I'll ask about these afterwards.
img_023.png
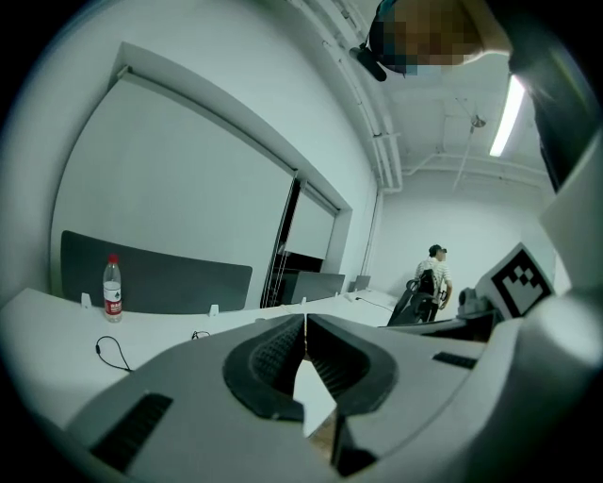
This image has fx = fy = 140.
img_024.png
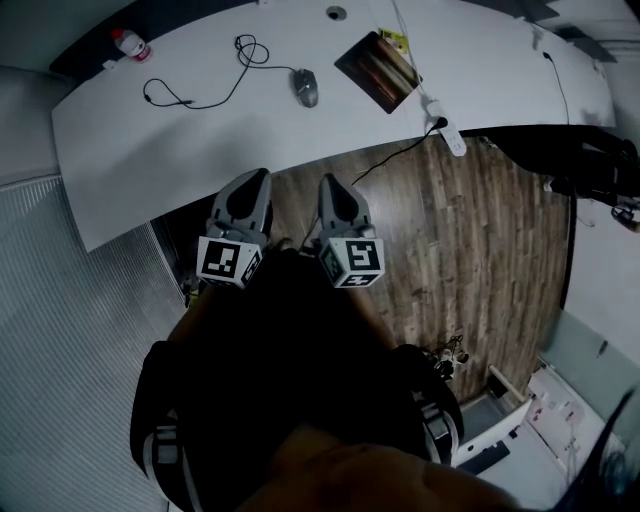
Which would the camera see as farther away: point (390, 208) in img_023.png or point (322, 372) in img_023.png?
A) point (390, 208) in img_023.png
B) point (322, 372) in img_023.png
A
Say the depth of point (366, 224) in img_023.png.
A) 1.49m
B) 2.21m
B
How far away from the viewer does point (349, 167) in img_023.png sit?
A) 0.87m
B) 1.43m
B
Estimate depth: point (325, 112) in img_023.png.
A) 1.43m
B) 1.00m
B
